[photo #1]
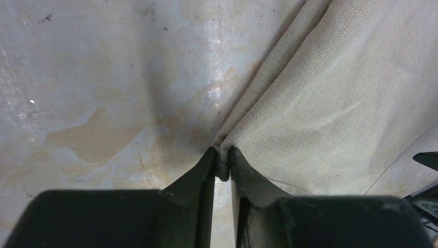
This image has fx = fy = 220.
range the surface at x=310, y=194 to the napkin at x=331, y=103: 103 mm
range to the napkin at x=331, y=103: 174 mm
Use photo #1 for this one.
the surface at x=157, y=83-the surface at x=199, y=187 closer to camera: the surface at x=199, y=187
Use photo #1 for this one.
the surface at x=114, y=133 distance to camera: 117 mm
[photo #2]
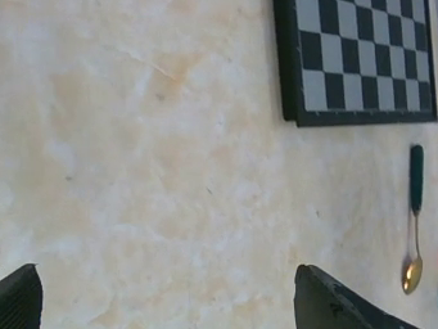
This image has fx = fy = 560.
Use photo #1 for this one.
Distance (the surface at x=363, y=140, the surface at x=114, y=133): 228 mm
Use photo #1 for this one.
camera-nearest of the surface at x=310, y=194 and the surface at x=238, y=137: the surface at x=238, y=137
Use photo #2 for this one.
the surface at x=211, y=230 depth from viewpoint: 436 mm
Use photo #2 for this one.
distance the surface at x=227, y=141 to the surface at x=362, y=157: 226 mm
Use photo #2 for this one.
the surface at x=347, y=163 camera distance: 601 mm
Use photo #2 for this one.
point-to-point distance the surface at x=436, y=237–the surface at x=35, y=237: 601 mm
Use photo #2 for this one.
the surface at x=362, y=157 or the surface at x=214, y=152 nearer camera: the surface at x=214, y=152
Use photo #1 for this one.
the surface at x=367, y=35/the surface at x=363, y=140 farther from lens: the surface at x=363, y=140
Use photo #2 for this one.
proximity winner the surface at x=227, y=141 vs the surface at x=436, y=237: the surface at x=227, y=141
